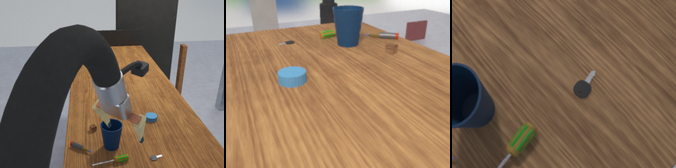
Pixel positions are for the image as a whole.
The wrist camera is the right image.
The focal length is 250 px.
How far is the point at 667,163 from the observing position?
33.0 cm

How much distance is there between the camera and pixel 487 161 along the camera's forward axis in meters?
0.336

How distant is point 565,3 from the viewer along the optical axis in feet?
1.339

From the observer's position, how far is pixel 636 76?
1.210ft

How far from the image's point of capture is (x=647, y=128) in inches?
13.61

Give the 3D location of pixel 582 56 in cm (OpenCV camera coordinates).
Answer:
(2.8, -4.3, 37.9)

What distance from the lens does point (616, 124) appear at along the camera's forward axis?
0.348 m

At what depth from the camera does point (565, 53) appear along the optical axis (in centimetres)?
38.1

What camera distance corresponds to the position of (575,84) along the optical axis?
1.193 feet
